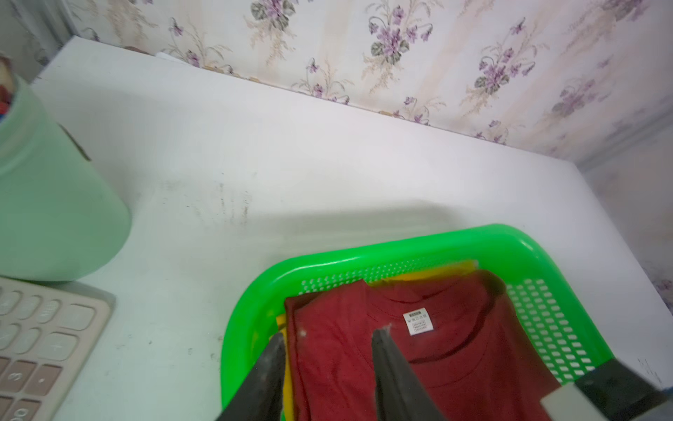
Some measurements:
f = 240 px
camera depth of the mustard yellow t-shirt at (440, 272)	29cm
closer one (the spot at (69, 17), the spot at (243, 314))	the spot at (243, 314)
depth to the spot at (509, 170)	53cm
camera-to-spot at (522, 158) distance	57cm
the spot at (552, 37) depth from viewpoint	42cm
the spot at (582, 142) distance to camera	63cm
